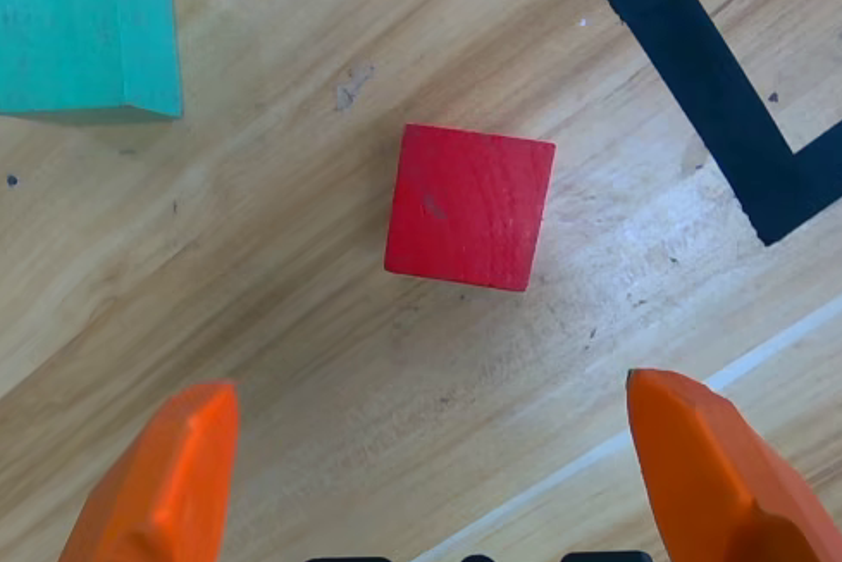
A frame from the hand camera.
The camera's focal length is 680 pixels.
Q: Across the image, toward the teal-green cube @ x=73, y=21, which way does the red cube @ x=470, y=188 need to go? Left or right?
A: Left.
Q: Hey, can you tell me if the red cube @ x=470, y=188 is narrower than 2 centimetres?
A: Nope.
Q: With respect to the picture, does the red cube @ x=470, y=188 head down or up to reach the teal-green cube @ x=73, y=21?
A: Up.
